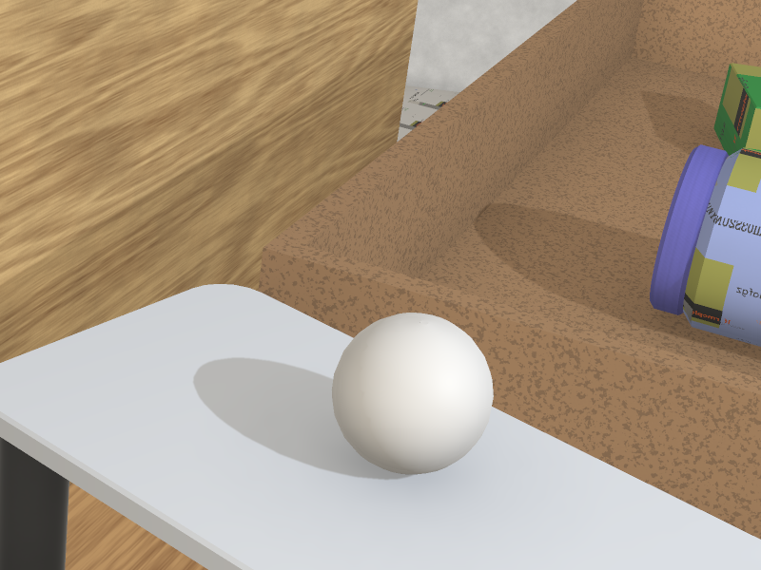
**Question:** 9 centimeters wide hole, the ball at (412,393) pass or not
Write 1 for yes and 0 for no.
**Answer:** 1

**Question:** From the jar at (713,245), how far is the ball at (412,393)?
**Answer:** It comes to 27.4 centimeters.

**Question:** Which one is more distant from the lens: the jar at (713,245) or the ball at (412,393)?
**Answer:** The jar is deeper.

